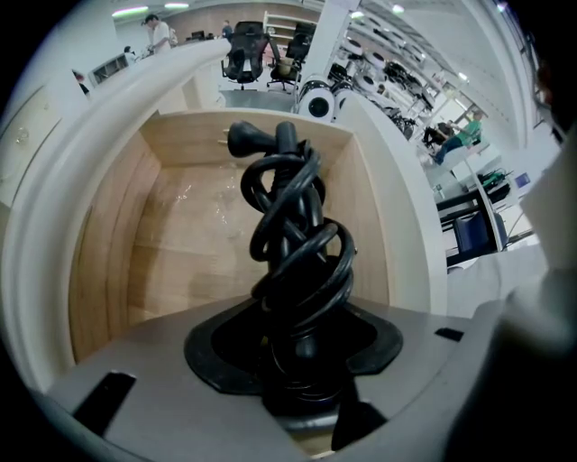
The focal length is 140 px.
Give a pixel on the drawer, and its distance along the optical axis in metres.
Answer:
[180,243], 0.125 metres

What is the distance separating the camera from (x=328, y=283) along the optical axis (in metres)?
0.068

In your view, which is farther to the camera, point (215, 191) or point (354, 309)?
point (215, 191)

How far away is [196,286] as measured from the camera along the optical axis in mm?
117

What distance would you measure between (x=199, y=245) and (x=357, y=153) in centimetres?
19.4

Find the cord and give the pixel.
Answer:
(297, 243)

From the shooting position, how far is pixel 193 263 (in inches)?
4.84

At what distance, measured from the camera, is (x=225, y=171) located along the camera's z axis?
0.160 m

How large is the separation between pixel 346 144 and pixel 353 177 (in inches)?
1.75

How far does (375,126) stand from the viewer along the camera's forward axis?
4.02 inches

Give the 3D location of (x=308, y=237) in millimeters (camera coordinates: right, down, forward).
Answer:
(9, 5, 75)

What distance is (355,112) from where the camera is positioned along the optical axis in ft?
0.418

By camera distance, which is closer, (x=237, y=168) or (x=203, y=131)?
(x=203, y=131)

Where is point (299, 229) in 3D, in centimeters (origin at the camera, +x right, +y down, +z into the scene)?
(0.4, 0.0, 7.9)

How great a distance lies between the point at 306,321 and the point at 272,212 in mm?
64

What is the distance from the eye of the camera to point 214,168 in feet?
0.518

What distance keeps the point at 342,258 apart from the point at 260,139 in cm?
9.3

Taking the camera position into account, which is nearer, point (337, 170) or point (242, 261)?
point (242, 261)

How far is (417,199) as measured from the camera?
0.253ft
